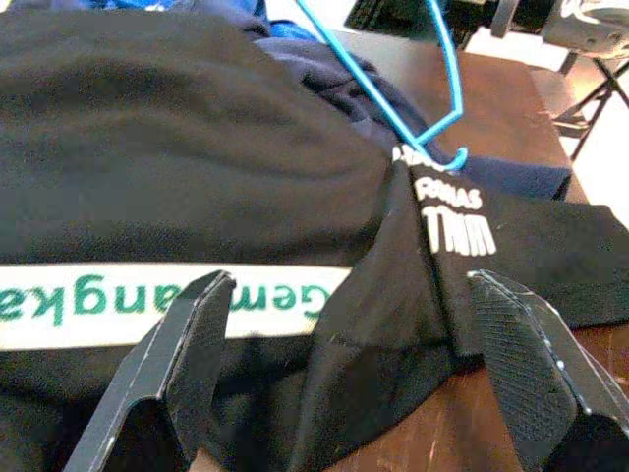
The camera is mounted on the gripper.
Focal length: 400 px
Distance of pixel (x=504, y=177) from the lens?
27.6 cm

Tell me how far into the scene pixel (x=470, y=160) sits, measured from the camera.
28.5 cm

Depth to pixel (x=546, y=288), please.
20.8 cm

